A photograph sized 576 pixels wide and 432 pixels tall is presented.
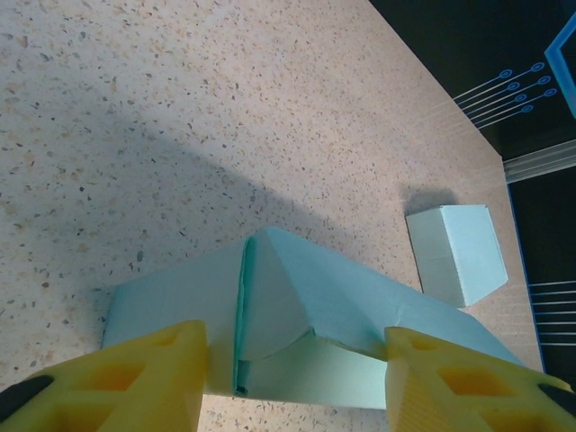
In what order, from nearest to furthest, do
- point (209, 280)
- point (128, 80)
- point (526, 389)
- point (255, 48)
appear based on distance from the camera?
point (526, 389) → point (209, 280) → point (128, 80) → point (255, 48)

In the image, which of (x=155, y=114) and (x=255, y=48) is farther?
(x=255, y=48)

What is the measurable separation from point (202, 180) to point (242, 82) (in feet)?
0.297

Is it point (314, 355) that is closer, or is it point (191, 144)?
point (314, 355)

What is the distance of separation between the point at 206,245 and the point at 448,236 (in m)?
0.251

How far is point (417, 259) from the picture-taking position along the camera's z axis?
1.216 ft

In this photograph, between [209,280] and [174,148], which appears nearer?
[209,280]

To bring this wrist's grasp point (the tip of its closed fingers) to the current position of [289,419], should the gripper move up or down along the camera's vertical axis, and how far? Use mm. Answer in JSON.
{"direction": "down", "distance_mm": 91}

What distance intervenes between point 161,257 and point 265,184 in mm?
93

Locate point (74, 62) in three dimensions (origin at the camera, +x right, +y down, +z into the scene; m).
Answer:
(-0.108, -0.077, 0.176)

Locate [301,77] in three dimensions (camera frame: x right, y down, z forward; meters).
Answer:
(0.012, -0.122, 0.310)

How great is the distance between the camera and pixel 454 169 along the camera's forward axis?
20.93 inches

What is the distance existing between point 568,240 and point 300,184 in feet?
2.206

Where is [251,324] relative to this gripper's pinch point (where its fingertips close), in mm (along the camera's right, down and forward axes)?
(-11, -5, 1)

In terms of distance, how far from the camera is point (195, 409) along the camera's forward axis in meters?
0.086

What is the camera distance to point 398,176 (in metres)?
0.393

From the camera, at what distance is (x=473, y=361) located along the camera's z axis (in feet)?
0.231

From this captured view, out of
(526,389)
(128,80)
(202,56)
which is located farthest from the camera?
(202,56)

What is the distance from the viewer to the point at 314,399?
0.096m

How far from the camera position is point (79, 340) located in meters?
0.149

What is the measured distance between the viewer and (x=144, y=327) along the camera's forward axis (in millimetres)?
130

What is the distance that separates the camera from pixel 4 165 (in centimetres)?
14.5

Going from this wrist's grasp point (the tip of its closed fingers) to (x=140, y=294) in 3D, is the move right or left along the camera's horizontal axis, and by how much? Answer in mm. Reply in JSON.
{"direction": "left", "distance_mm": 63}

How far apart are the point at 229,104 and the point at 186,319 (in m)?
0.170

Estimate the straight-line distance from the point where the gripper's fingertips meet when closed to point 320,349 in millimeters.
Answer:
10

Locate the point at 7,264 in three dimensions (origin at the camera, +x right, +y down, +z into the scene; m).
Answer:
(-0.112, 0.019, 0.138)
